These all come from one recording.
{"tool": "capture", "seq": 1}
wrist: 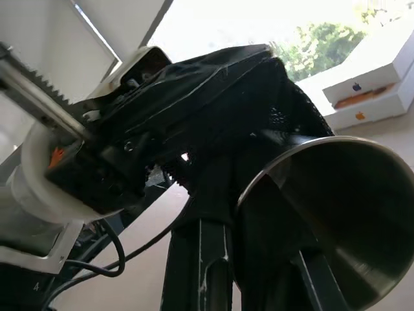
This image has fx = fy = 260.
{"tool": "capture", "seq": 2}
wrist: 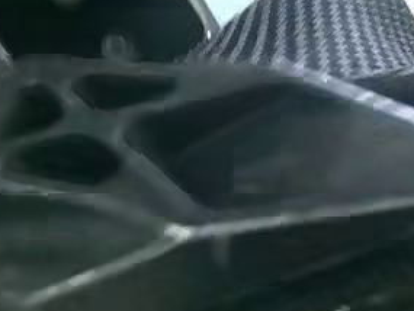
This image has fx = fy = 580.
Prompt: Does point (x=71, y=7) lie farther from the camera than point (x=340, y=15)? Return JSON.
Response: {"estimate": true}

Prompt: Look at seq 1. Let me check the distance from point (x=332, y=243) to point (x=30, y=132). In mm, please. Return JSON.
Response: {"estimate_mm": 138}

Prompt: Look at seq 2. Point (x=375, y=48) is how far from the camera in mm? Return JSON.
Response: {"estimate_mm": 86}

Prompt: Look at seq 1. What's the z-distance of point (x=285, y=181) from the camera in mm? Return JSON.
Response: {"estimate_mm": 122}

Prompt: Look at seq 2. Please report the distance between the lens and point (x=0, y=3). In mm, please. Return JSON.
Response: {"estimate_mm": 115}

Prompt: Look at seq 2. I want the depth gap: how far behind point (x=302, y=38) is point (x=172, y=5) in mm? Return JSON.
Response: {"estimate_mm": 35}

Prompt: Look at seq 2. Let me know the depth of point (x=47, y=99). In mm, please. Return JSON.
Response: {"estimate_mm": 71}

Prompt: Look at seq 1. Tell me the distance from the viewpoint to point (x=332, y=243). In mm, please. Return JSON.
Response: {"estimate_mm": 103}

